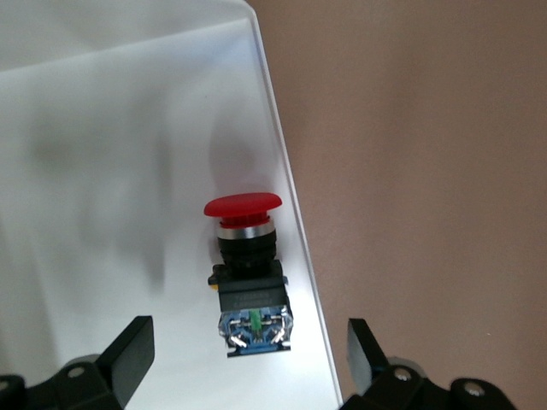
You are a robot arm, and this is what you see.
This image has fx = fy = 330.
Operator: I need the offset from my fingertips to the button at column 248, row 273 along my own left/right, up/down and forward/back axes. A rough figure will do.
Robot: left 2 millimeters, up 27 millimeters and forward 1 millimeter
